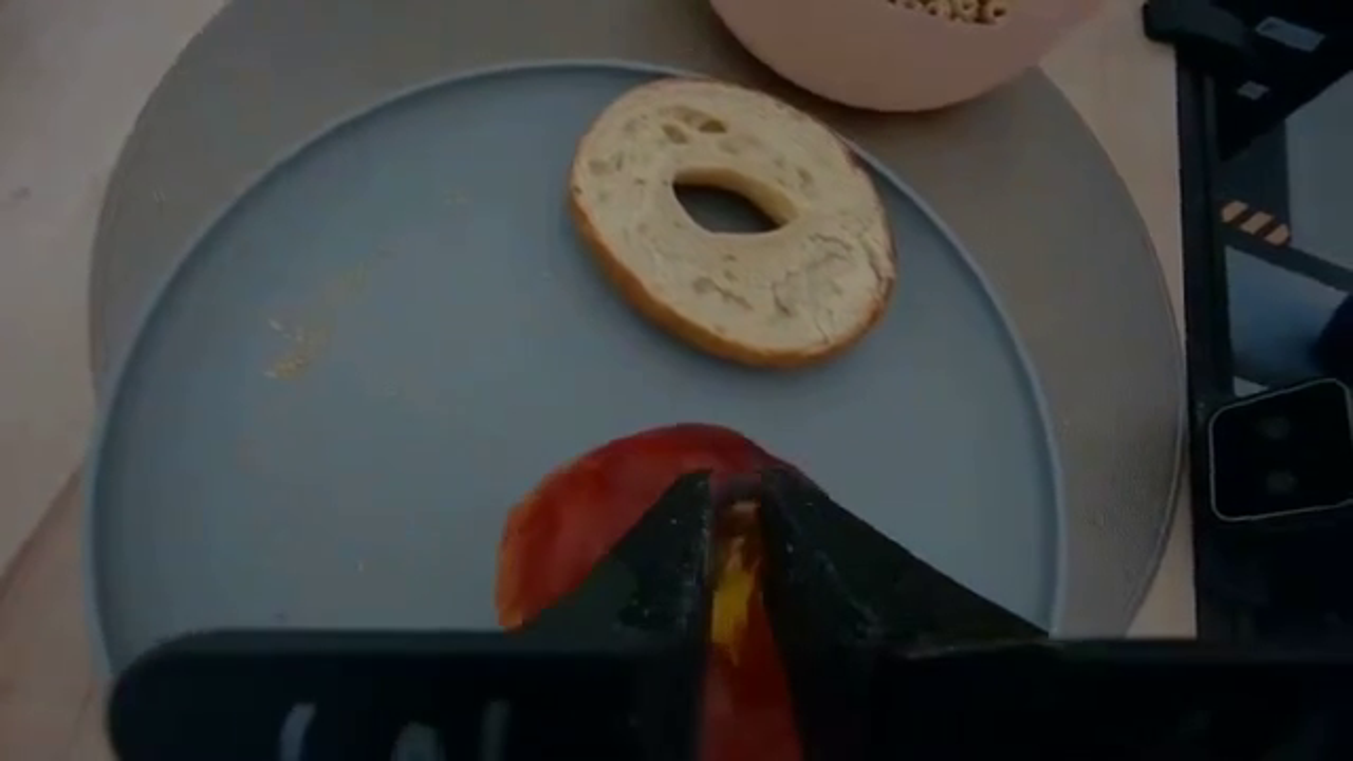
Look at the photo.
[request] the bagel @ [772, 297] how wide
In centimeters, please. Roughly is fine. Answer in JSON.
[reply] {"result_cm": 11}
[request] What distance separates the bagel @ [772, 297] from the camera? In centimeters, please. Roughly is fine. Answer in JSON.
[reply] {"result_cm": 21}
